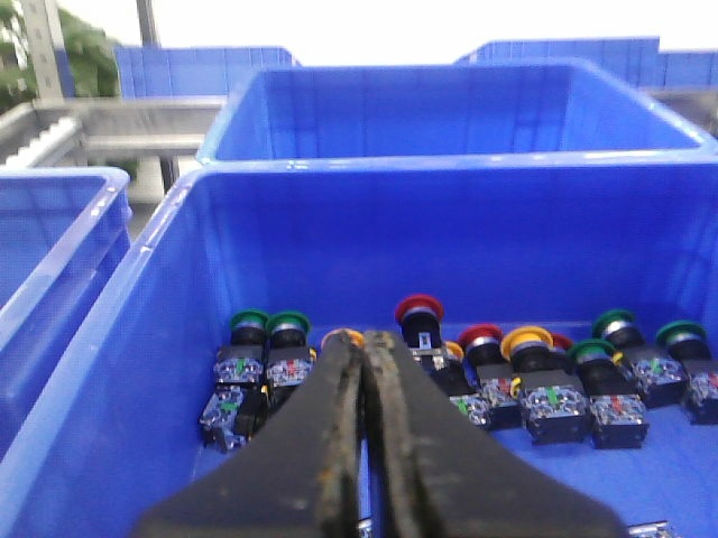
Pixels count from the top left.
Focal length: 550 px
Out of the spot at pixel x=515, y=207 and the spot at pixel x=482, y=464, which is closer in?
spot at pixel x=482, y=464
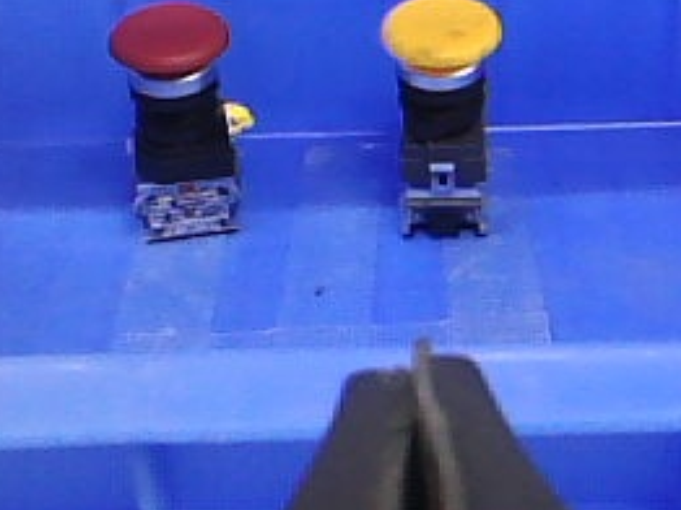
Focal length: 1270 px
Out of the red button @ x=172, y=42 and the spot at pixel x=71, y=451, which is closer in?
spot at pixel x=71, y=451
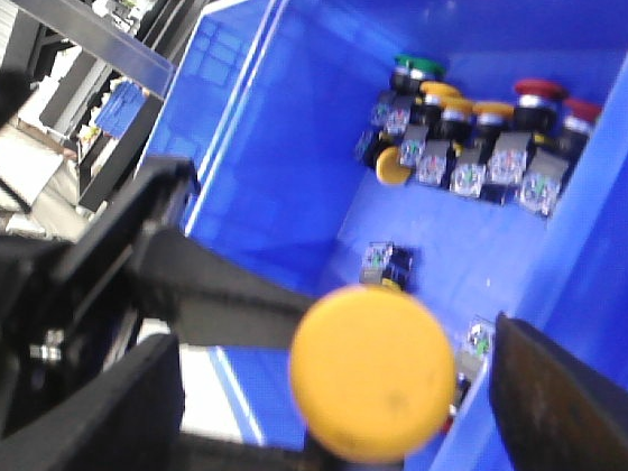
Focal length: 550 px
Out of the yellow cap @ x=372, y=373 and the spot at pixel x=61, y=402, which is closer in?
yellow cap @ x=372, y=373
